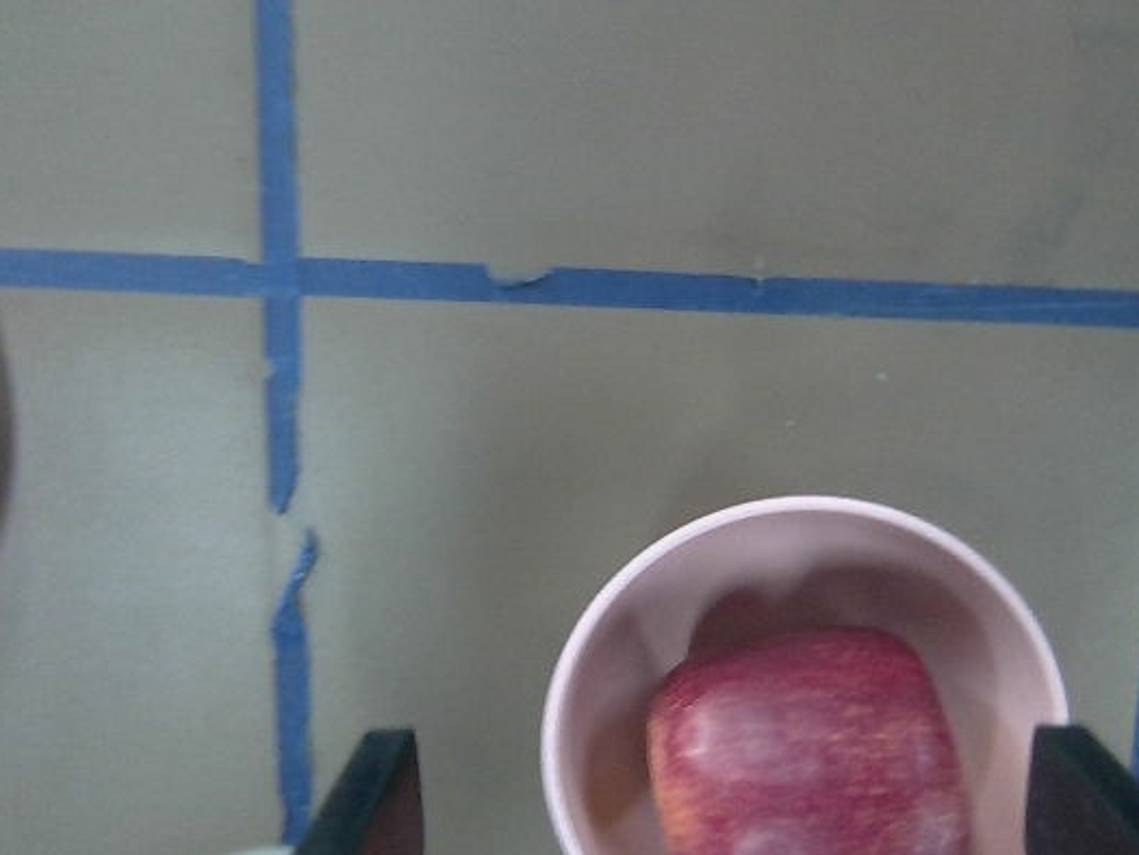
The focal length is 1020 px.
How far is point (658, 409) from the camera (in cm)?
27.0
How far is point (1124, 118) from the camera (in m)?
0.262
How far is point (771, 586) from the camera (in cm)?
26.7
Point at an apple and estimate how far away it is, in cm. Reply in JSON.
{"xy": [810, 797], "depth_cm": 21.1}
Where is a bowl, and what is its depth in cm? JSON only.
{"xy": [795, 563], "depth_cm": 26.1}
